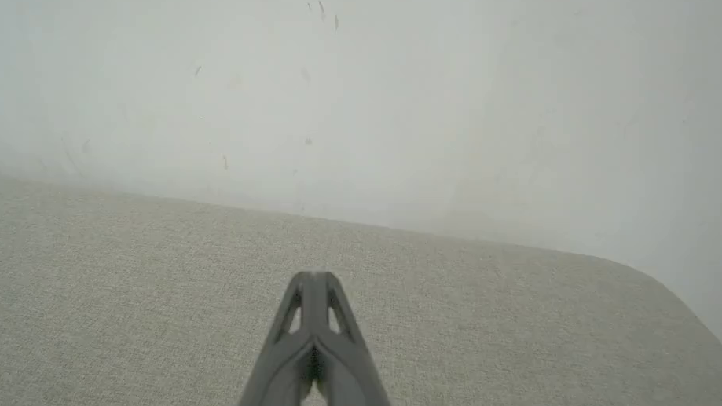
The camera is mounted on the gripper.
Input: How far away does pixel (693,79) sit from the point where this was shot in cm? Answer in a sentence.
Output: In camera coordinates, pixel (693,79) has a depth of 50 centimetres.
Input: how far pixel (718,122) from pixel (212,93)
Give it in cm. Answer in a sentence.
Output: The 3D distance between pixel (718,122) and pixel (212,93) comes to 65 centimetres.
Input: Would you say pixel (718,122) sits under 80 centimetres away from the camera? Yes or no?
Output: yes
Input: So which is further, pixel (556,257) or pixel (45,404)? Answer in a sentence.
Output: Between pixel (556,257) and pixel (45,404), the more distant from the lens is pixel (556,257).
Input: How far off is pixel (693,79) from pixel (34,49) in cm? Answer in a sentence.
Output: The real-world distance between pixel (34,49) and pixel (693,79) is approximately 85 centimetres.
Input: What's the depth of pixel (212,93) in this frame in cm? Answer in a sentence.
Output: The range from the camera to pixel (212,93) is 53 centimetres.
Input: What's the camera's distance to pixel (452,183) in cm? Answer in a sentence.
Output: In this image, the depth of pixel (452,183) is roughly 58 centimetres.
